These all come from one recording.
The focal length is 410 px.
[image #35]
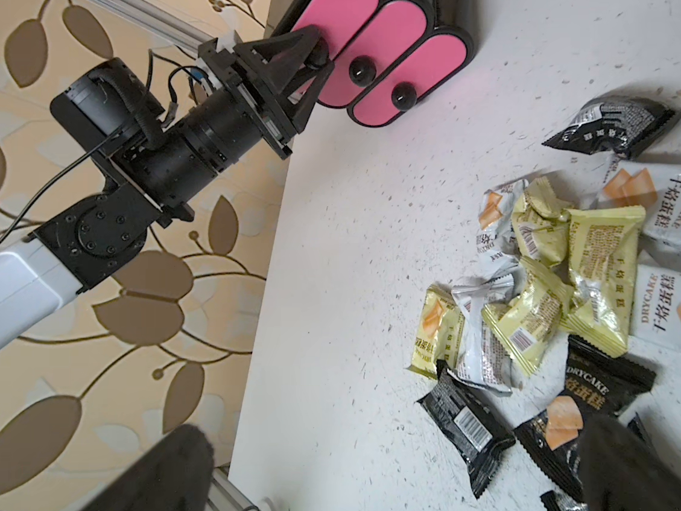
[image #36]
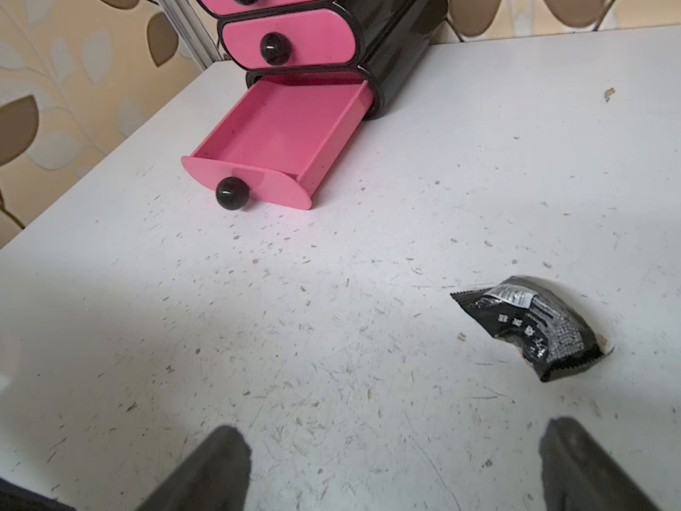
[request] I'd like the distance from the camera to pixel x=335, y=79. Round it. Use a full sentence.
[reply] By my estimate, pixel x=335, y=79 is 0.45m from the camera.
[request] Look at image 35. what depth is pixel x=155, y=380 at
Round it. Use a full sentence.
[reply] Relative to the camera, pixel x=155, y=380 sits at a depth of 0.76m.
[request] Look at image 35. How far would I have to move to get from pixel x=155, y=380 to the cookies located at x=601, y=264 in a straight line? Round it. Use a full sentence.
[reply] The segment joining pixel x=155, y=380 and the cookies located at x=601, y=264 has a length of 0.73m.
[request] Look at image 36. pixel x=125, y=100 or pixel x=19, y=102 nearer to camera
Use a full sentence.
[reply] Of pixel x=125, y=100 and pixel x=19, y=102, the one in front from the camera's view is pixel x=19, y=102.
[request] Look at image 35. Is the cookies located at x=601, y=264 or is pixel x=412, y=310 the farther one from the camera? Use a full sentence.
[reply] When the cookies located at x=601, y=264 and pixel x=412, y=310 are compared by camera distance, the farther is pixel x=412, y=310.
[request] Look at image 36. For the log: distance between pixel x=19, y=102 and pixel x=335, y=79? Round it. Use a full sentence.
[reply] In the real scene, pixel x=19, y=102 and pixel x=335, y=79 are separated by 0.49m, point to point.
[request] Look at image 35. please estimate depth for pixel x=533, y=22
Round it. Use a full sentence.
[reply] Pixel x=533, y=22 lies at roughly 0.35m from the camera.
